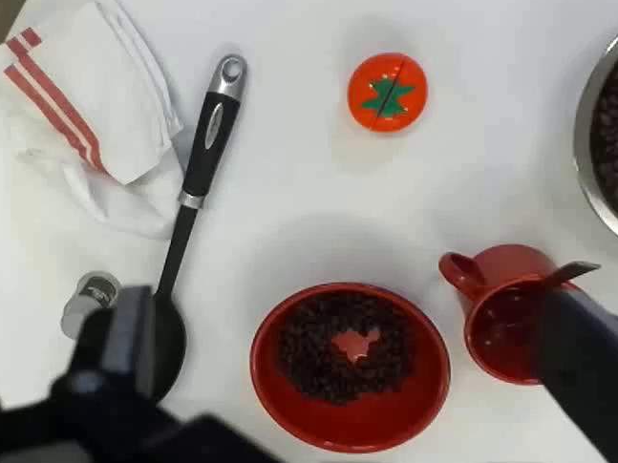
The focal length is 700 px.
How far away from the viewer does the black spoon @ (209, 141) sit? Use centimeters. 56.9 cm
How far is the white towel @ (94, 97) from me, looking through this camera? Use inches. 22.1 in
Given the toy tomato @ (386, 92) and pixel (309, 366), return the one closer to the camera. the toy tomato @ (386, 92)
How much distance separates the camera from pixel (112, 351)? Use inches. 4.9 in
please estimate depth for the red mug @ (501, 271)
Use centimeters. 53.7 cm
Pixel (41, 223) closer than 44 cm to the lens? no
